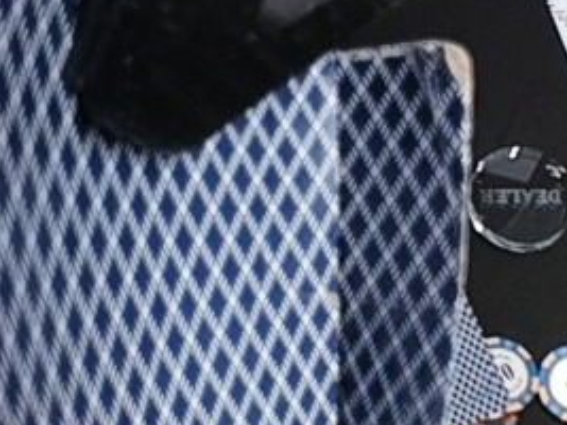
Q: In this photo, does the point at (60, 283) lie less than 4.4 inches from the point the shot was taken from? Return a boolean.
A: True
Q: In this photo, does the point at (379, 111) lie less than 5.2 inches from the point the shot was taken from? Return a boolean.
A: True
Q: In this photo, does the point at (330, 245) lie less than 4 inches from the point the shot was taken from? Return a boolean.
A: True
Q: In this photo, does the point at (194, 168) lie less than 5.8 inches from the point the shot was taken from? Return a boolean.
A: True
